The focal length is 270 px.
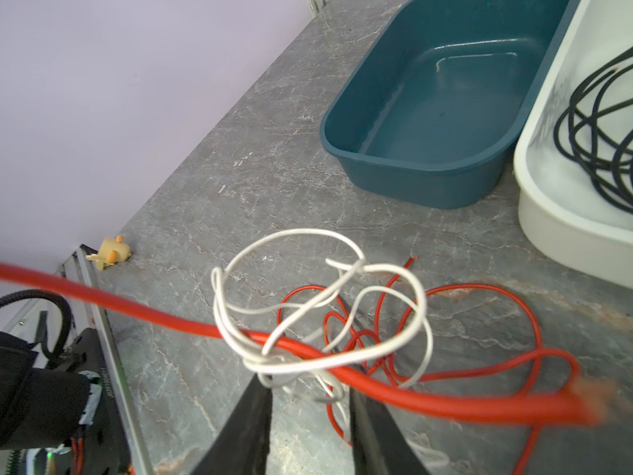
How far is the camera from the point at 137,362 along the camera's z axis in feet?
0.99

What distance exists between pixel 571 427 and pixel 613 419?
19 millimetres

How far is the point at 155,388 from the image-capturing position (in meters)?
0.28

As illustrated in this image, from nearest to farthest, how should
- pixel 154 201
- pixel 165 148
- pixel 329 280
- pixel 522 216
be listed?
1. pixel 522 216
2. pixel 329 280
3. pixel 154 201
4. pixel 165 148

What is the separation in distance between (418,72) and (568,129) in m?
0.18

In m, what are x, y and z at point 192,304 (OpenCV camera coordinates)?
(-0.145, 0.073, 0.310)

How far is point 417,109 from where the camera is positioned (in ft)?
0.99

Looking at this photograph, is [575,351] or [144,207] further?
[144,207]

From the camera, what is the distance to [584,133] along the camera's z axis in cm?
21.5

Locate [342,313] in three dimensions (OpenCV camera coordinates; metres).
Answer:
(0.022, 0.061, 0.231)

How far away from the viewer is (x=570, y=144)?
0.671 feet

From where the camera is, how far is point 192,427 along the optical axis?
0.782 ft

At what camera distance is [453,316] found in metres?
0.20

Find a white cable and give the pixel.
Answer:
(317, 303)

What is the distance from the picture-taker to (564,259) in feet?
0.56

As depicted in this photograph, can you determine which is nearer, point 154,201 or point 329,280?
point 329,280

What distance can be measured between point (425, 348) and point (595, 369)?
8.8cm

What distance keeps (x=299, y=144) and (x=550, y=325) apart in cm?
31.6
